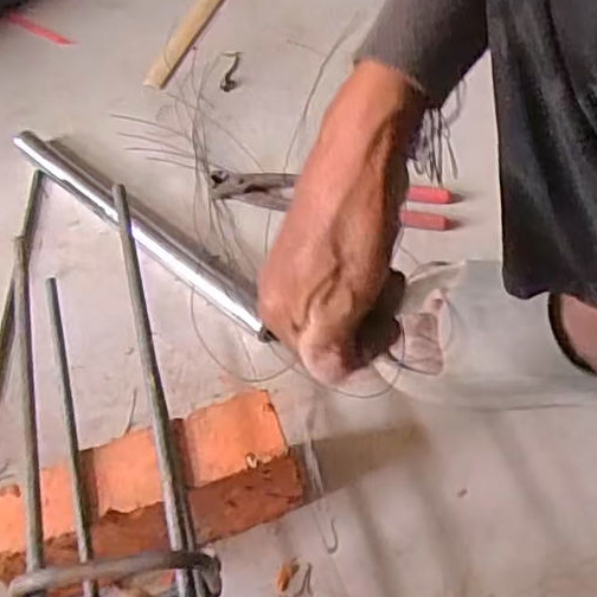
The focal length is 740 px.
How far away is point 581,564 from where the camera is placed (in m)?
0.504

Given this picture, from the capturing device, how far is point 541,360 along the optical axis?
51.6 centimetres

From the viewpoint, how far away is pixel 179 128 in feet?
2.387

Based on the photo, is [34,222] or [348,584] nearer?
[348,584]

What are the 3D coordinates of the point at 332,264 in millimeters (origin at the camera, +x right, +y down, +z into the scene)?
(15, -15, 324)

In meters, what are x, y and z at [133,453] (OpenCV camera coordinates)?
(-0.102, 0.095, 0.468)

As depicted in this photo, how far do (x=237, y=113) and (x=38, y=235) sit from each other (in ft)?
0.755

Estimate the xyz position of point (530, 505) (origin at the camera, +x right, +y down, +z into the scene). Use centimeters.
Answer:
(16.2, 14.3, 52.8)

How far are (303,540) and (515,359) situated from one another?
7.62 inches

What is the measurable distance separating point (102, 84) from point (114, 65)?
0.031 m

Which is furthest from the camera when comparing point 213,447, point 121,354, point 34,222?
point 34,222

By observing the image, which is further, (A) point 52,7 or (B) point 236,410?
(A) point 52,7

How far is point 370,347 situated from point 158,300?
12.14 inches

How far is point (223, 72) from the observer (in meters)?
0.778

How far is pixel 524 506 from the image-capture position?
1.731 ft

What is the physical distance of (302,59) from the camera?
77.1cm

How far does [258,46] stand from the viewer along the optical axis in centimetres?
79.9

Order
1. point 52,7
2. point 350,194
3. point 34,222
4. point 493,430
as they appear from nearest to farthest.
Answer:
point 350,194, point 493,430, point 34,222, point 52,7

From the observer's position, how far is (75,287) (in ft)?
2.146

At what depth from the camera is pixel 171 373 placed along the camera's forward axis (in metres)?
0.609

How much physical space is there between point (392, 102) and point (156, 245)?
0.379m

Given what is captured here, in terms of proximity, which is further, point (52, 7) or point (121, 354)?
point (52, 7)

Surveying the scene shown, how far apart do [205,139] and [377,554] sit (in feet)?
1.370
